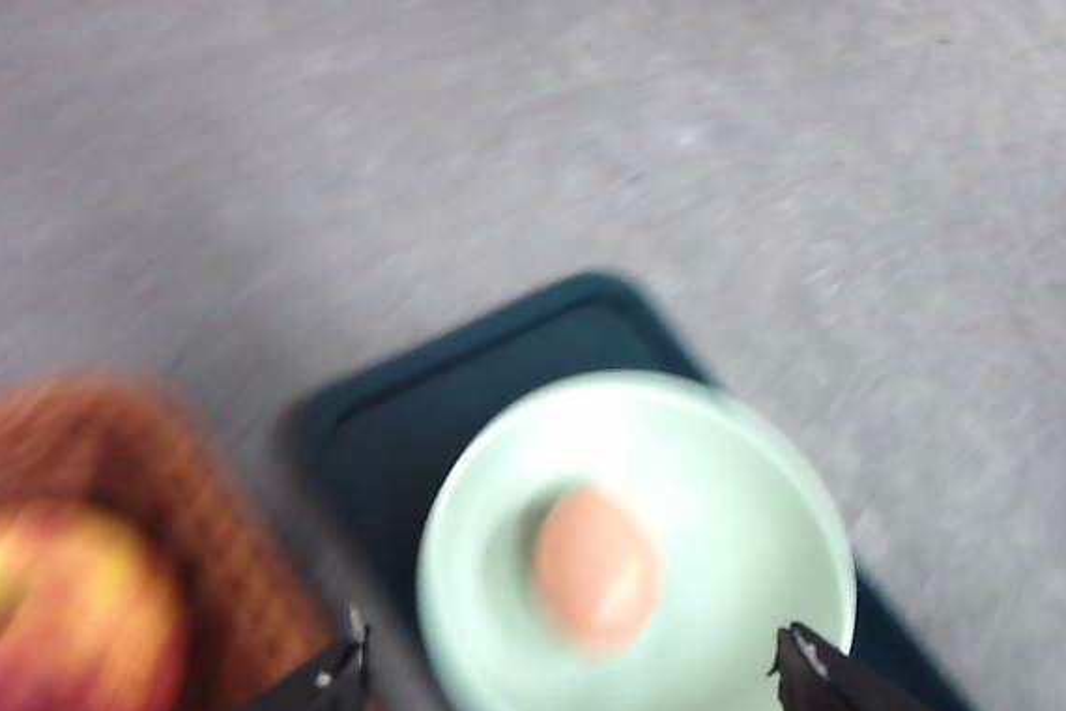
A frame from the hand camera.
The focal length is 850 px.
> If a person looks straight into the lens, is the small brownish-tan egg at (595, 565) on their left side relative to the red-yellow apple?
Yes.
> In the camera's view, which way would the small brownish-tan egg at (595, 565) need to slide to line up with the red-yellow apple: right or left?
Left.
